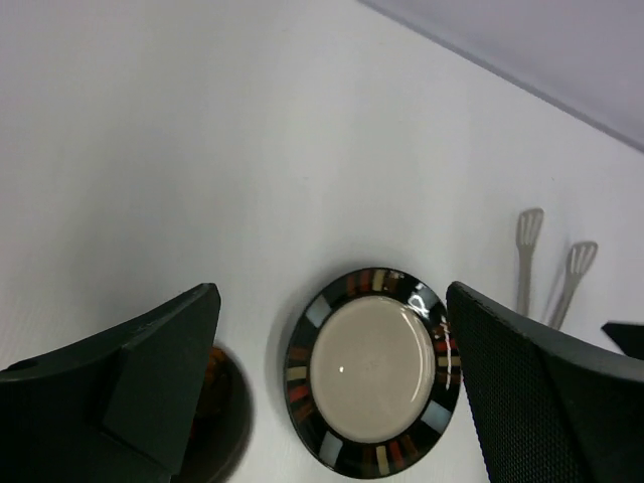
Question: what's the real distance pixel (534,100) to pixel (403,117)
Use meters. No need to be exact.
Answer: about 0.27 metres

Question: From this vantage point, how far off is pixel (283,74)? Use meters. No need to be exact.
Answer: about 0.45 metres

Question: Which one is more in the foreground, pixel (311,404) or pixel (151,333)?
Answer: pixel (151,333)

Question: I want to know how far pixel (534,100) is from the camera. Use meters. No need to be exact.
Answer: about 0.63 metres

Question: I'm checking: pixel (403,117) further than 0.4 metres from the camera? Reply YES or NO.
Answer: YES

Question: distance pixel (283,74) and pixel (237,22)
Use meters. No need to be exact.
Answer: about 0.07 metres

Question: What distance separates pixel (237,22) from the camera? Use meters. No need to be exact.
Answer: about 0.44 metres

